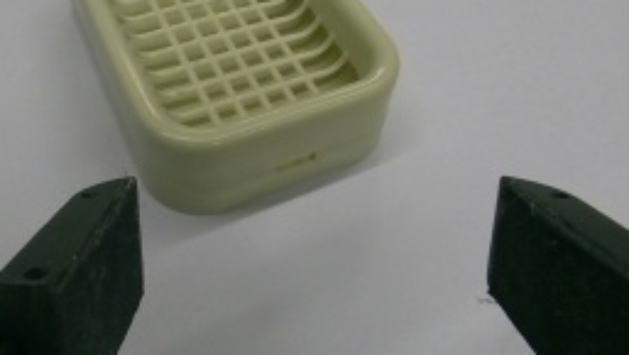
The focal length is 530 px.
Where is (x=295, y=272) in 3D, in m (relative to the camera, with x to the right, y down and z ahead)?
(-0.006, 0.028, 0.157)

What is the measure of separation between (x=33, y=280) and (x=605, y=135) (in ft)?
0.671

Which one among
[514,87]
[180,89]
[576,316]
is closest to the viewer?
[576,316]

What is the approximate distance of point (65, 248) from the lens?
0.232ft

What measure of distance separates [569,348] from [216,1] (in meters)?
0.162

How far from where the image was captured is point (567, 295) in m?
0.083

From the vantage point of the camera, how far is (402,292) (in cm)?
15.9

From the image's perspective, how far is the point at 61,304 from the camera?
64mm

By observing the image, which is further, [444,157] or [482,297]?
[444,157]

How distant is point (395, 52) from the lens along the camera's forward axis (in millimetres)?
169

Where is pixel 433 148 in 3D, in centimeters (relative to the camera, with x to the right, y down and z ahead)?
(4.1, -1.0, 19.2)

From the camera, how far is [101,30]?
15.8 cm

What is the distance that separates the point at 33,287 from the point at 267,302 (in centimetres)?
9.3

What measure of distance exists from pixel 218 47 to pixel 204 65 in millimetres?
13

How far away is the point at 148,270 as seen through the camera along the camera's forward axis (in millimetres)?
150

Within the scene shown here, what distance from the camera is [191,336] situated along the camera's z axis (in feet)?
0.463

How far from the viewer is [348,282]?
15.7 cm

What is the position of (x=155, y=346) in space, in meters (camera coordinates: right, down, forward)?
(-0.043, 0.045, 0.138)

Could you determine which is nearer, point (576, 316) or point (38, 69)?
point (576, 316)

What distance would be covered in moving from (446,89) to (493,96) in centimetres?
1.8

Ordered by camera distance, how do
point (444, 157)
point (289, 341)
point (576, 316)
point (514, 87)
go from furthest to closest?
point (514, 87) → point (444, 157) → point (289, 341) → point (576, 316)

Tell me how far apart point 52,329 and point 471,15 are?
21.9 centimetres

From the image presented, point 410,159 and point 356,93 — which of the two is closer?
point 356,93
